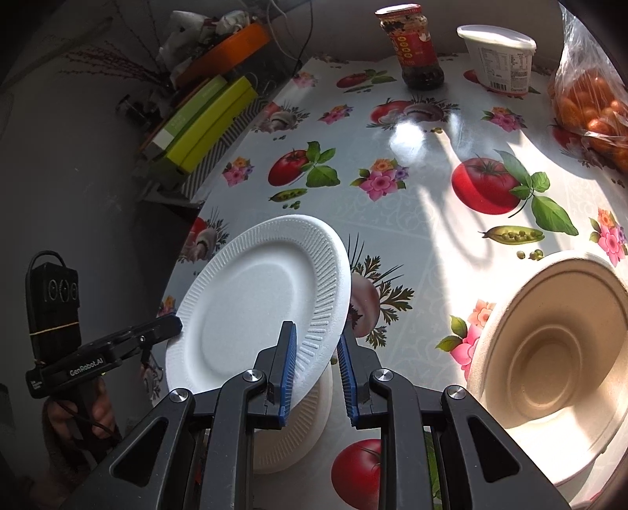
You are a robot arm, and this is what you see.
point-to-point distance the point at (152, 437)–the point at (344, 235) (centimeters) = 20.4
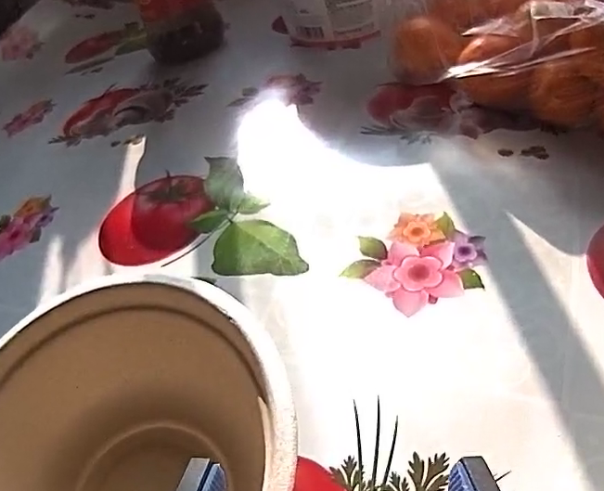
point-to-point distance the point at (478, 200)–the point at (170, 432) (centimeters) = 16.6
